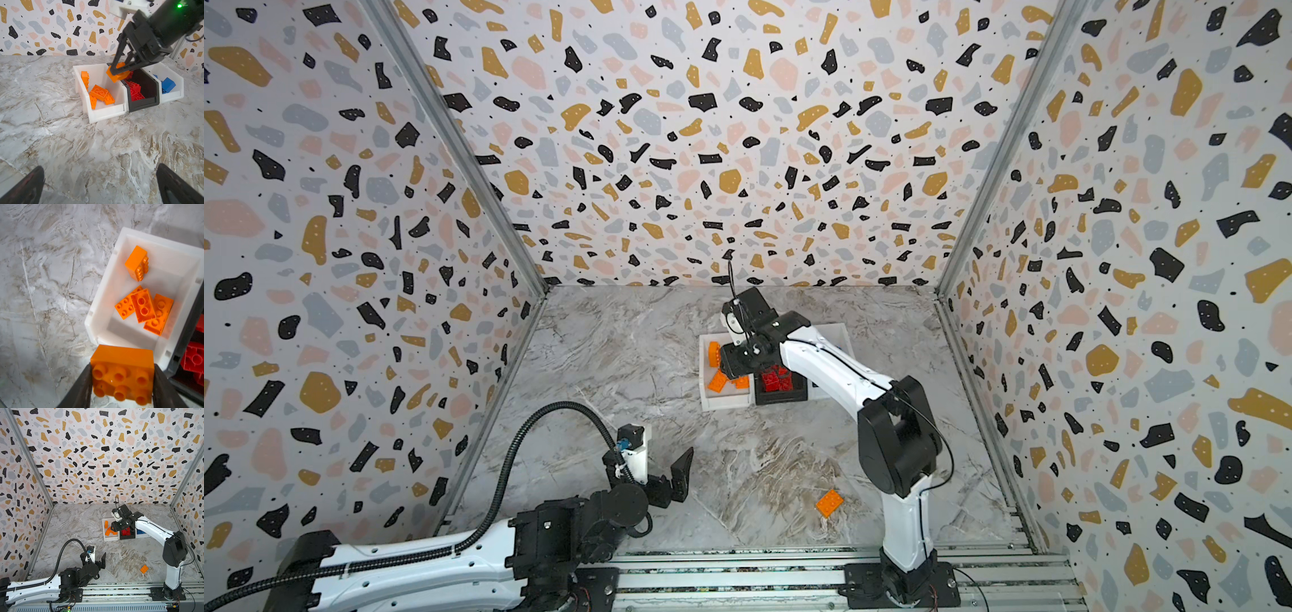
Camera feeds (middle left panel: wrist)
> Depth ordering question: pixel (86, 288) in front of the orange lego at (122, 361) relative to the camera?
No
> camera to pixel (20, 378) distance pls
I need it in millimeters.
About 331 mm.
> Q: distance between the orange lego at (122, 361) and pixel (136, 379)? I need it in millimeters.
It comes to 15 mm.
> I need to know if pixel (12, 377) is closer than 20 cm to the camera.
No
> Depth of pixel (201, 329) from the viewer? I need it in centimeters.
Roughly 14.4 cm from the viewpoint.
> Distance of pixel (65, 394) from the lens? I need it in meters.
The camera is 0.274 m from pixel (65, 394).
